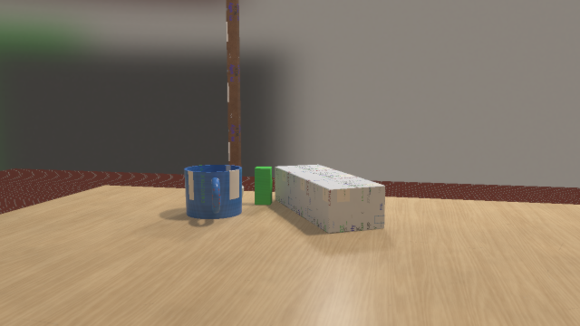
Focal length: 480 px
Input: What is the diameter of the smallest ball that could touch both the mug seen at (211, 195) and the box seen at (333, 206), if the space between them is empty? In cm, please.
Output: 6.5 cm
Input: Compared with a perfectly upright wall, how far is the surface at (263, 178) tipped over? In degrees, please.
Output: 0°
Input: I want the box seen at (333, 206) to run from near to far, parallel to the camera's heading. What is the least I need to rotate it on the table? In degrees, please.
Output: 19°
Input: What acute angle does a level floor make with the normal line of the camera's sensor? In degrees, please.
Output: 7°
